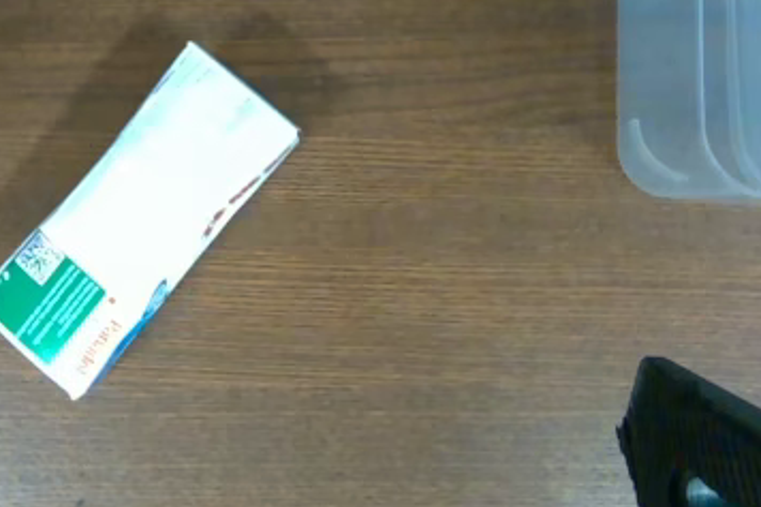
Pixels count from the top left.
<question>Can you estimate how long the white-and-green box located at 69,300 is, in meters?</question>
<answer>0.117 meters</answer>
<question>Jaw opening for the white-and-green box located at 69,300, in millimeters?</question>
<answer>47 millimeters</answer>
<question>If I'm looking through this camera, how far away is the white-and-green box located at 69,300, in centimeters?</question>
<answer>23.1 centimeters</answer>
